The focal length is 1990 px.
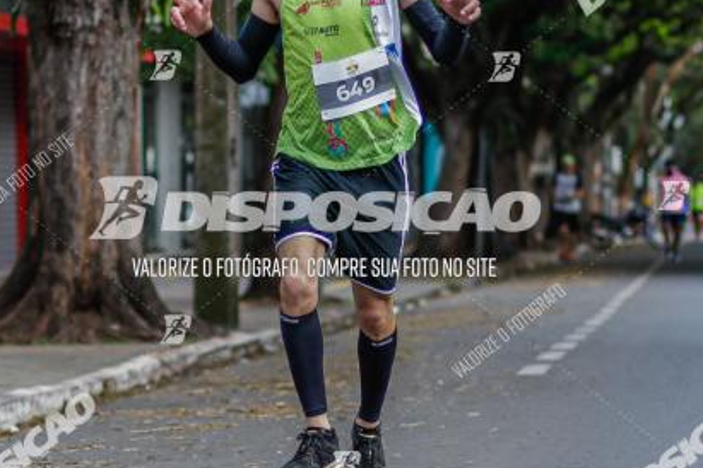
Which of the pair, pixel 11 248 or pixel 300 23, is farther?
pixel 11 248

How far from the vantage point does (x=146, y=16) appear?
14.9 metres

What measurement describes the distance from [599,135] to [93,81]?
32.8 meters

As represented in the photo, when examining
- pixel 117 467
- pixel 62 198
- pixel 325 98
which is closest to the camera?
pixel 325 98

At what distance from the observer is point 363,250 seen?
6.98 meters

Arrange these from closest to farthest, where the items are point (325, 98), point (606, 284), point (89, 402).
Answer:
1. point (325, 98)
2. point (89, 402)
3. point (606, 284)

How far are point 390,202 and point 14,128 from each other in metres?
22.2

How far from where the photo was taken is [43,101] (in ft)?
47.9

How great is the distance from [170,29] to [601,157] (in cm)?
4328

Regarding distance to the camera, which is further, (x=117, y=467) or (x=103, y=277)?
(x=103, y=277)

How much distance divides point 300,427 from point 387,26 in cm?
304

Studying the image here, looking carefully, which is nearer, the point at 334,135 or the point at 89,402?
the point at 334,135

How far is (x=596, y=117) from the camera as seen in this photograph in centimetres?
4528

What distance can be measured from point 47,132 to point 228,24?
255 centimetres

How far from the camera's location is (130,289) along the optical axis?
14.9m

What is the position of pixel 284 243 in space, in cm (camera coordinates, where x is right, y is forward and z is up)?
(-23, 689, -3)

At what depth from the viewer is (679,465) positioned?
7792 mm

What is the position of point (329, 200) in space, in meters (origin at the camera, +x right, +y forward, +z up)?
(-0.08, 6.91, 0.12)

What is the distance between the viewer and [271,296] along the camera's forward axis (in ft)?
68.4

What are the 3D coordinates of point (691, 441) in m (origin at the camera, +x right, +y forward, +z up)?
(1.47, 8.60, -0.90)

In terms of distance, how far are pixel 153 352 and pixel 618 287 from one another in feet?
40.5

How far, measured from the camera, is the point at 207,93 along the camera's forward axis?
54.3 ft

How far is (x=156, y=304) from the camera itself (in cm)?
1509
